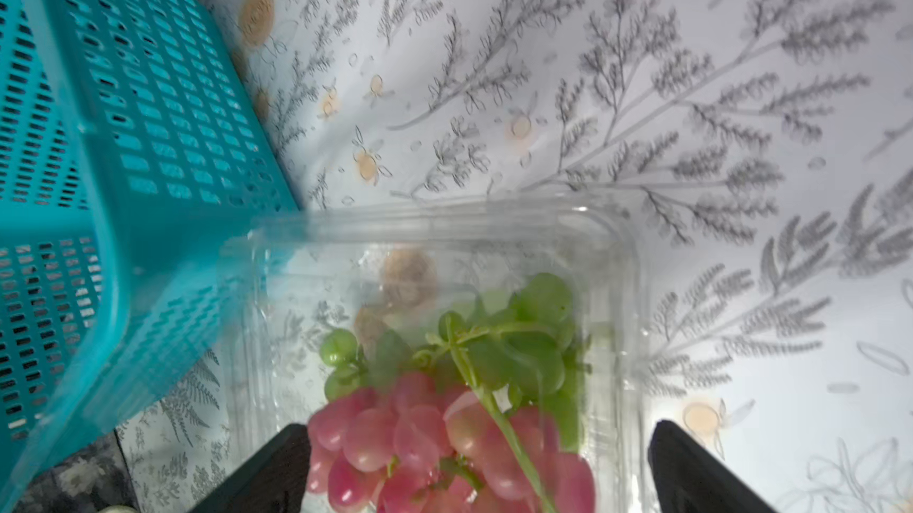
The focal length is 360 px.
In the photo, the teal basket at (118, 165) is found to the left of the gripper.
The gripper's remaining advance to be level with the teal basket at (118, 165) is 0.07 meters.
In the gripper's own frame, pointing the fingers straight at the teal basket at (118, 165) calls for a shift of 0.14 meters left and 0.05 meters up.
